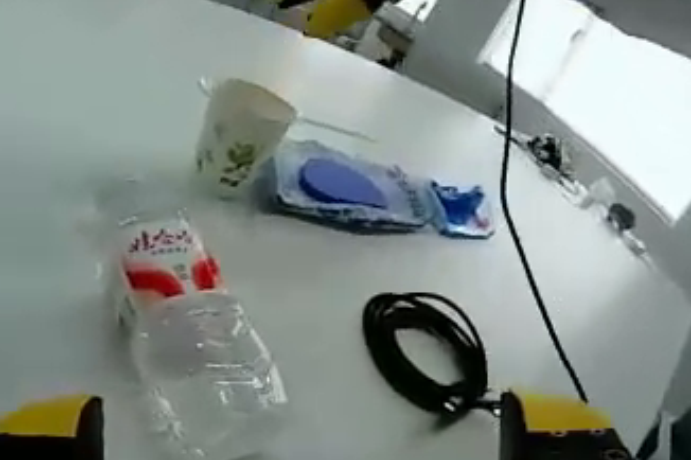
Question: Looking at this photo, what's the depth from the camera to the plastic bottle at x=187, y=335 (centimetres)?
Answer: 18.0 cm

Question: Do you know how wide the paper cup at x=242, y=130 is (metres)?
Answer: 0.057 m

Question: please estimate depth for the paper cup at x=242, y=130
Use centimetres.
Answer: 32.3 cm

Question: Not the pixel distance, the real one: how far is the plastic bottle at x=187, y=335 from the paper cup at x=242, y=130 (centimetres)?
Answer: 18.0 cm

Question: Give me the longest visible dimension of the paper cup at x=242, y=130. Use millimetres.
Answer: 93 mm

